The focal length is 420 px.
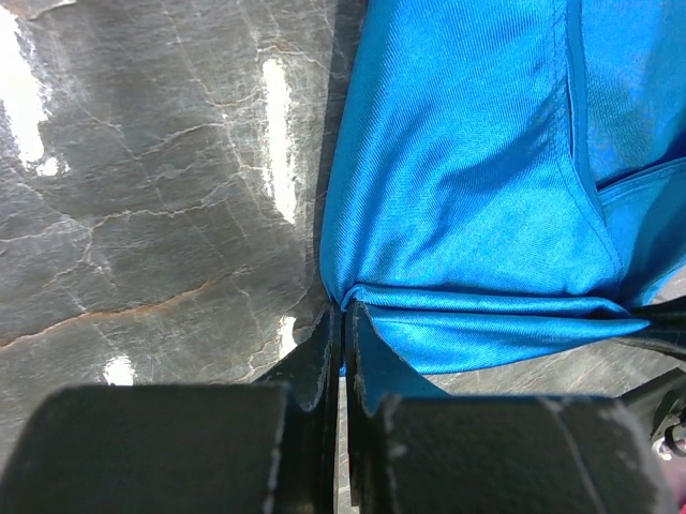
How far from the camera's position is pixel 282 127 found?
0.11 m

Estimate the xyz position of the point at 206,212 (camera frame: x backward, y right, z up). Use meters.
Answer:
(-0.115, -0.039, 0.013)

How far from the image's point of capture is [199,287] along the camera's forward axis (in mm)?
125

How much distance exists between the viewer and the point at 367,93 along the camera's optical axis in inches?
4.55

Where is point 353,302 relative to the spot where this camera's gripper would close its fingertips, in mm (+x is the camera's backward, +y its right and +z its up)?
(9, 3, 4)

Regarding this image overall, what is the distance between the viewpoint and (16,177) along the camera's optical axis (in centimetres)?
9.2

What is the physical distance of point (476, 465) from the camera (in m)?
0.03

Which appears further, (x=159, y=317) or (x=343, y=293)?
(x=343, y=293)

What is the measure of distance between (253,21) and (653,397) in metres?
0.44

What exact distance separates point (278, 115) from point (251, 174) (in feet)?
0.06

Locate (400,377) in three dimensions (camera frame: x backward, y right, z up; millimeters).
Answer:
(-81, 10, -23)

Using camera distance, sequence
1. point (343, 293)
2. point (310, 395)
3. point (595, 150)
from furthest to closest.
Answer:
1. point (595, 150)
2. point (343, 293)
3. point (310, 395)

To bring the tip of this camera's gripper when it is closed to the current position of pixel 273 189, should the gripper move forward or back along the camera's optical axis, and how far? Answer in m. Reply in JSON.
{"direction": "back", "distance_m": 0.029}

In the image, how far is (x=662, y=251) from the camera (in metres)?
0.22

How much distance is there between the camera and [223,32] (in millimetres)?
96

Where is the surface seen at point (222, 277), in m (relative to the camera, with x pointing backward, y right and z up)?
(-0.127, -0.038, -0.006)

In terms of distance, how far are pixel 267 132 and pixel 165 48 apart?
0.03 metres

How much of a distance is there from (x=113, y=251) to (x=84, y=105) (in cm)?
3.6

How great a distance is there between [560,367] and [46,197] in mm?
275

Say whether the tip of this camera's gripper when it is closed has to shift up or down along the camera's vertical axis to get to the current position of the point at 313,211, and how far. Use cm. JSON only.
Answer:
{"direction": "up", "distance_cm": 3.3}

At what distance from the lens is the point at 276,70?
0.345 feet

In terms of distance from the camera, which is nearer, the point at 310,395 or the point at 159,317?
the point at 310,395

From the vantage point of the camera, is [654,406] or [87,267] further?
[654,406]

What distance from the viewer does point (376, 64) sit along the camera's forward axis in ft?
0.37

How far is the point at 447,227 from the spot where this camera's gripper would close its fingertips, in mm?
48

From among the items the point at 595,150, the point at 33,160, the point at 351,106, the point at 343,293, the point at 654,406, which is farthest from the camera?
the point at 654,406

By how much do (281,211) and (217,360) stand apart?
56 mm
